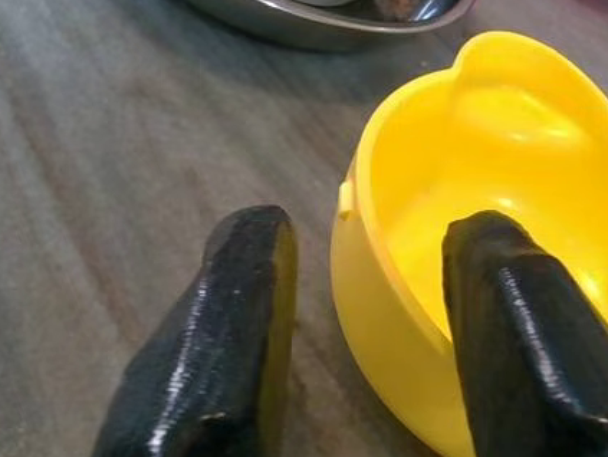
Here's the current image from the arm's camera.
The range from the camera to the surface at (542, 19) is 0.319 m.
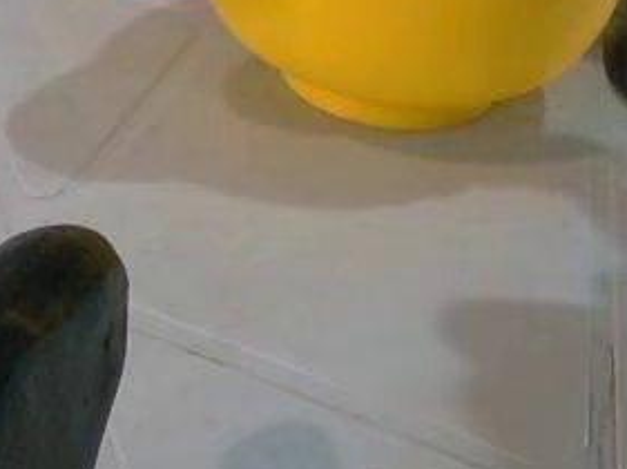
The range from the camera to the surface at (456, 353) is 0.163 m.
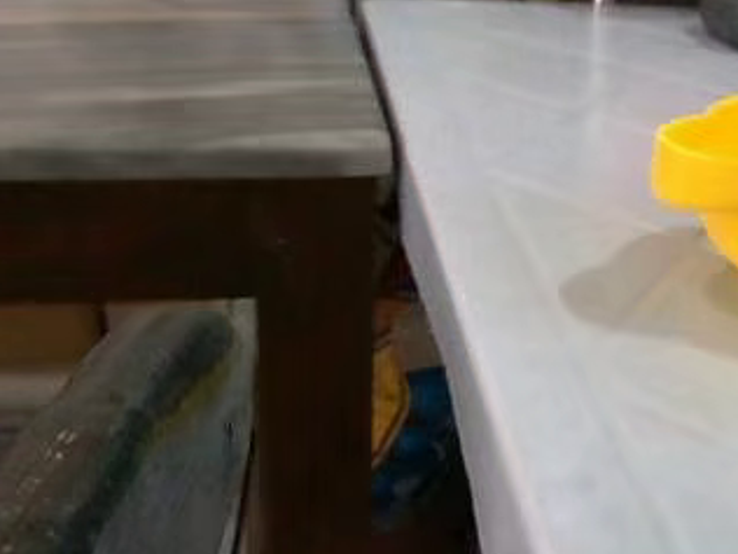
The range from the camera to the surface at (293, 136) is 0.450 m.
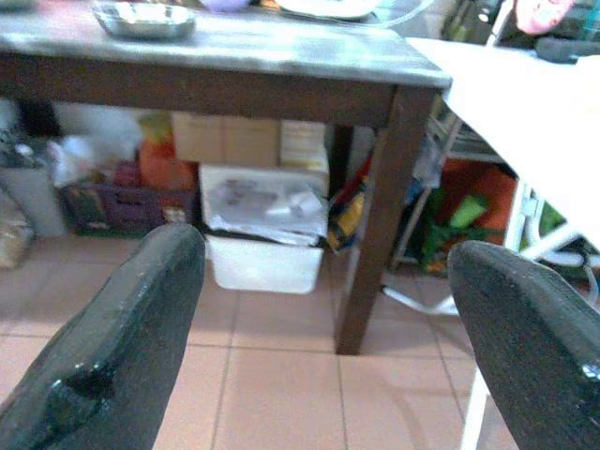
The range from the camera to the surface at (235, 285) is 1.127 m.
